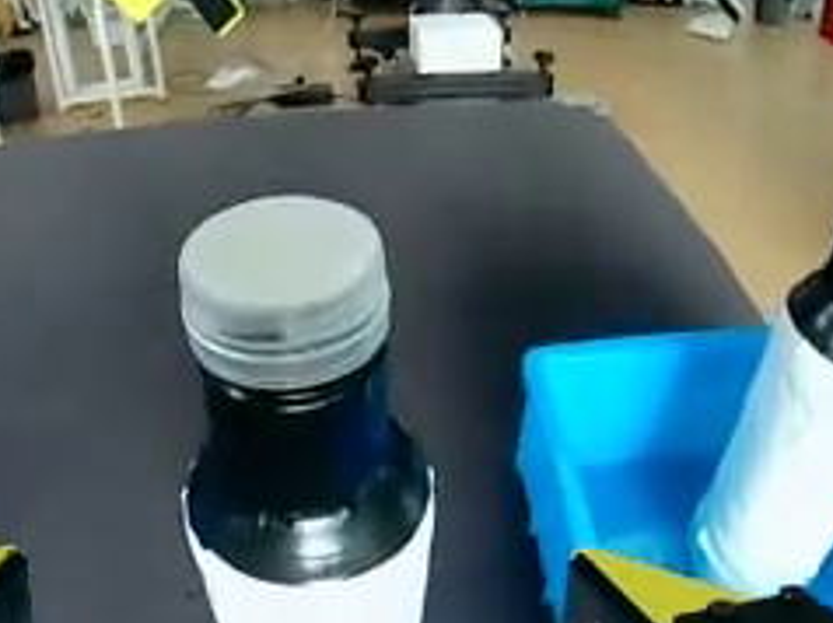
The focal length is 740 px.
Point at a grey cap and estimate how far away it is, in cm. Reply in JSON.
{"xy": [281, 274], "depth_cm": 13.3}
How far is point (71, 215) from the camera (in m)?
0.556
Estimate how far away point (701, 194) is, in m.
2.023
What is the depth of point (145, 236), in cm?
52.7
